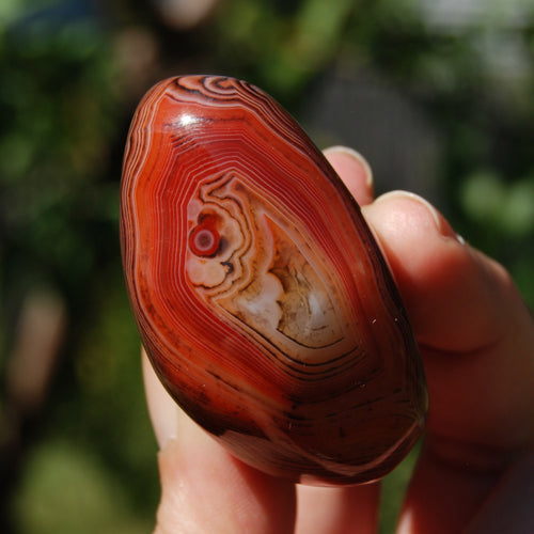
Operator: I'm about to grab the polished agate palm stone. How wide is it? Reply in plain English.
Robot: Around 1.4 in across.
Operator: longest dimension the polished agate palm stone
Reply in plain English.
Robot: It's 2.5 in long.
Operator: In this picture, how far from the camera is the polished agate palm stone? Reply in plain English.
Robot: Looks like 5.6 in.
